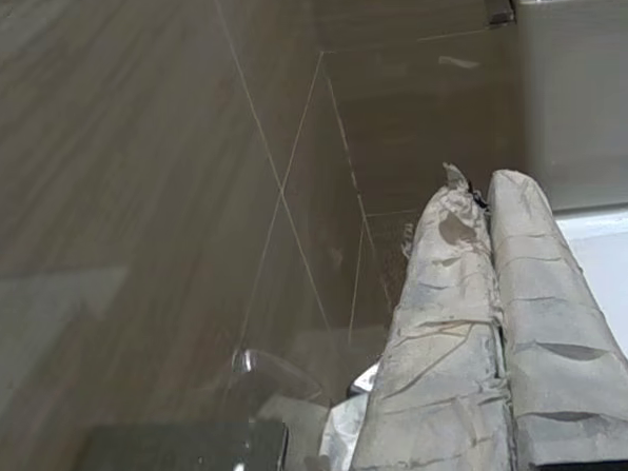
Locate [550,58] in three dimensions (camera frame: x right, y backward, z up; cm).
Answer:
(25.0, -69.0, 18.7)

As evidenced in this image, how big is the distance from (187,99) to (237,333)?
7.50 inches

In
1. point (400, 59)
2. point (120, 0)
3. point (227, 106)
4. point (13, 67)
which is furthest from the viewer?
point (400, 59)

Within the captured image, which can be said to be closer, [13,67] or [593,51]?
[13,67]

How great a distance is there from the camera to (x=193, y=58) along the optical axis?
551 mm

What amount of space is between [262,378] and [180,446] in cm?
26.9

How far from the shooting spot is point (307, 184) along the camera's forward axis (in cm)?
84.8

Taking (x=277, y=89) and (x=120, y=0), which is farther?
(x=277, y=89)

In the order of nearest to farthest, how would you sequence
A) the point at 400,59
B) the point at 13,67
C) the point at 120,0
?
the point at 13,67
the point at 120,0
the point at 400,59

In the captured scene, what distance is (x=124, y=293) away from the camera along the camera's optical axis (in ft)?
1.38

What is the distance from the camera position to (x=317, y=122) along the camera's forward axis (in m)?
0.93

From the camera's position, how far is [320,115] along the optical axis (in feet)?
3.12

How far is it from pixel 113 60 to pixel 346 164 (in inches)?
26.67

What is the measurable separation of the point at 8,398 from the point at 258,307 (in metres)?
0.32

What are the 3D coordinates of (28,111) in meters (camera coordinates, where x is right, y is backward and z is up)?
(-0.136, -0.355, 0.060)

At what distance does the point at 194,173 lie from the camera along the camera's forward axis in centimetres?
53.1

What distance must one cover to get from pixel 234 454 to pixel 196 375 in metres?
0.16

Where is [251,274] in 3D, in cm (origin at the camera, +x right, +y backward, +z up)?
(-5.3, -62.5, -3.5)

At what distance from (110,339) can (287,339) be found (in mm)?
312

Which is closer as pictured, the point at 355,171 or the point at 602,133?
the point at 602,133

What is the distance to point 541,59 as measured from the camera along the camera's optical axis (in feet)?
2.27

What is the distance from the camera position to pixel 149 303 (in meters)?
0.44

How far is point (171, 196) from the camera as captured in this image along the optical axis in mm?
489
